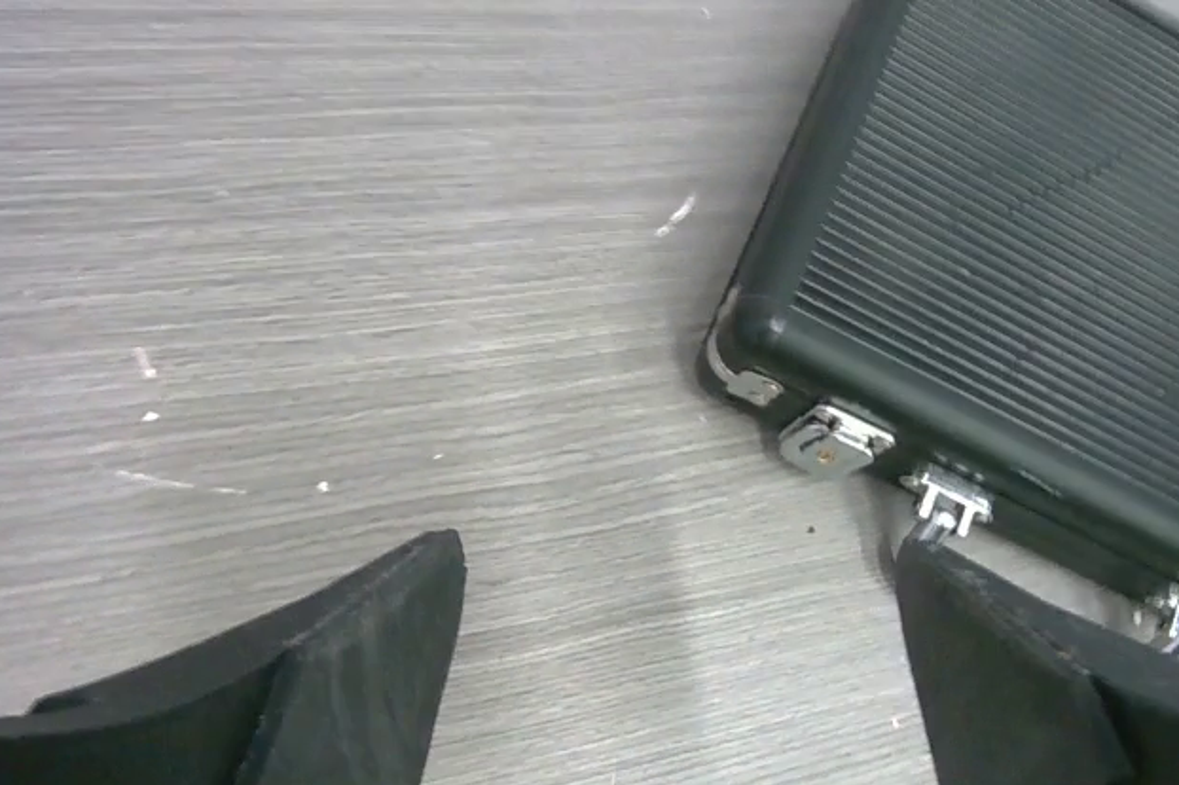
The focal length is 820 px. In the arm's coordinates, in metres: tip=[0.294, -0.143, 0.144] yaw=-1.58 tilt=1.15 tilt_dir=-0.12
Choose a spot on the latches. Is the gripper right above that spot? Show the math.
Latches: at (831, 440)
Going straight down, the gripper lands at: (585, 613)
Error right in the picture: about 0.072 m
Error up in the picture: about 0.053 m
Picture right, in the arm's axes = (cos(yaw), sin(yaw)) = (cos(-1.58), sin(-1.58)) = (-0.009, -1.000)
Picture up, in the arm's axes = (-sin(yaw), cos(yaw)) = (1.000, -0.009)
Move = error right * picture right + error up * picture up = 0.072 * (-0.009, -1.000) + 0.053 * (1.000, -0.009) = (0.052, -0.072) m
Goal = tip + move = (0.294, -0.143) + (0.052, -0.072) = (0.346, -0.215) m
Length of the move = sqrt(0.052^2 + (-0.072)^2) = 0.089 m
Lined up (within 0.02 m)? 0.089 >= 0.02, so no
